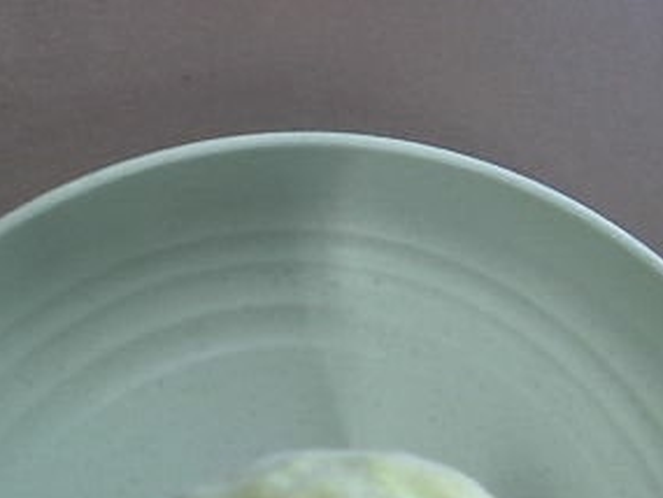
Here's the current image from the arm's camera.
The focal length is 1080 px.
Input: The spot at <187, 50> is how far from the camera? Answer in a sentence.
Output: I'd say 23.6cm.
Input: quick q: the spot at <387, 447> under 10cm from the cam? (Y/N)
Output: N
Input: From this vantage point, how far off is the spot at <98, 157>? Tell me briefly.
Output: Looks like 22.7cm.
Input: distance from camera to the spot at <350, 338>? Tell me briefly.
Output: Around 23.0cm.
